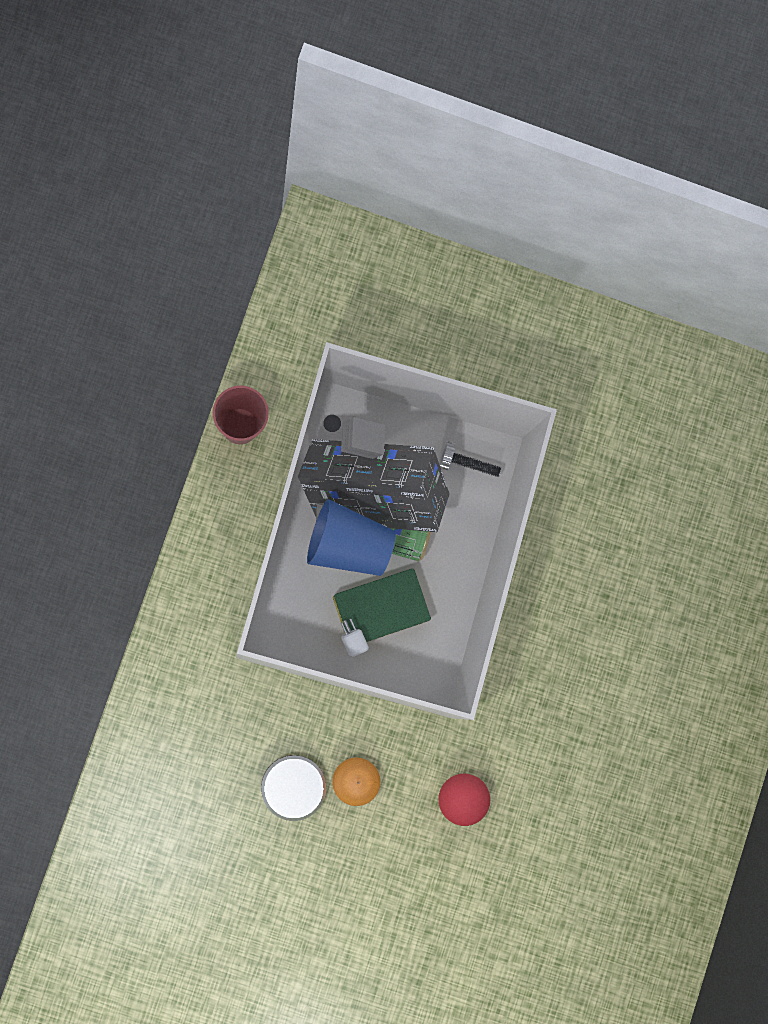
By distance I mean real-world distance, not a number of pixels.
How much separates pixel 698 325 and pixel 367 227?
18.84 inches

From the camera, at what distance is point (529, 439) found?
233.4 cm

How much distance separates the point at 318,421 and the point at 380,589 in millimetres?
248

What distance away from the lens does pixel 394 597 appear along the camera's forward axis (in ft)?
7.650

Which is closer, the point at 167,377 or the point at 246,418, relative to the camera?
the point at 246,418

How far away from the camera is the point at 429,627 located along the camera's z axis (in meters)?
2.372

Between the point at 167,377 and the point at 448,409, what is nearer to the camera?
the point at 448,409

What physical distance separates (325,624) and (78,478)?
972mm

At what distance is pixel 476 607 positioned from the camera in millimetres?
2380

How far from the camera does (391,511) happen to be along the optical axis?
2.251 metres

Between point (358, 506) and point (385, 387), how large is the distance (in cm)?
17.4

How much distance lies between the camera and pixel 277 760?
2307 millimetres

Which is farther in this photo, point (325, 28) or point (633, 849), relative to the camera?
point (325, 28)

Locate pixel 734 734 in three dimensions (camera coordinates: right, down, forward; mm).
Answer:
(478, 303, 2396)

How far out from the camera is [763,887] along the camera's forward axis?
2.246 m

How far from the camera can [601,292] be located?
2438 mm

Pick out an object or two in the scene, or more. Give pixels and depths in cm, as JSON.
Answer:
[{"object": "coin", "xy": [332, 423], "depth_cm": 238.8}, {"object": "cup", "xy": [349, 541], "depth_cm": 216.8}]

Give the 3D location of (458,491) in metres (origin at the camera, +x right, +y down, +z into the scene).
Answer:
(0.102, -0.028, 2.395)
